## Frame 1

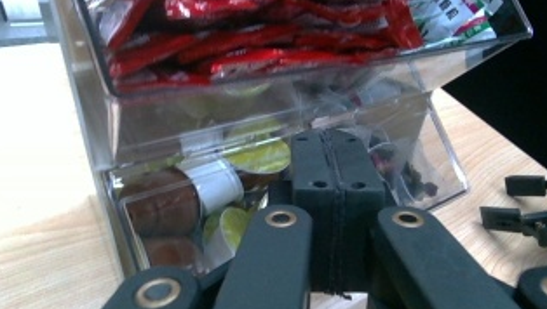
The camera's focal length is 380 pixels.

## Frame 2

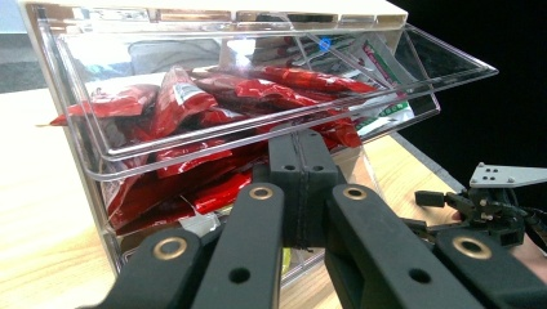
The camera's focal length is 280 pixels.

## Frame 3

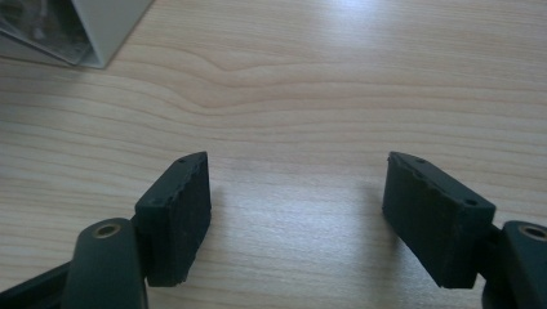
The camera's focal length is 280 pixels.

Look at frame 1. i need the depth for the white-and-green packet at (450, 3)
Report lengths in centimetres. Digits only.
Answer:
23.7
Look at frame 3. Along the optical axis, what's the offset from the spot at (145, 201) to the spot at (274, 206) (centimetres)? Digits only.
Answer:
4.5
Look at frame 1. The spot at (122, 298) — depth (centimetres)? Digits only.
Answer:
5.9
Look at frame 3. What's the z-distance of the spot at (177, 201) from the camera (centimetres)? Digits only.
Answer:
6.7
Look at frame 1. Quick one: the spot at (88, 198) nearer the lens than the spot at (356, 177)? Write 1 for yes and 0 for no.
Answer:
0
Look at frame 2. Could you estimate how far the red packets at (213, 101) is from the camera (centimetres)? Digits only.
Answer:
9.1
